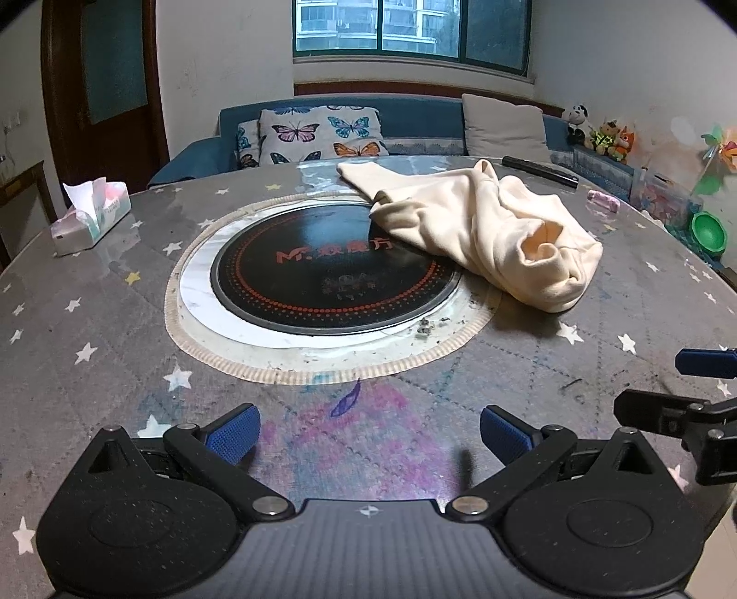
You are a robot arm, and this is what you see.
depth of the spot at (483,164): 38.5 centimetres
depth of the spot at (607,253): 35.1 centimetres
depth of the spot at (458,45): 212.2 centimetres
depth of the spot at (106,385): 19.1 centimetres
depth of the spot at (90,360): 20.8 centimetres
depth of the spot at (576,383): 20.4 centimetres
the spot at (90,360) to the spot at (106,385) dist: 4.2 centimetres
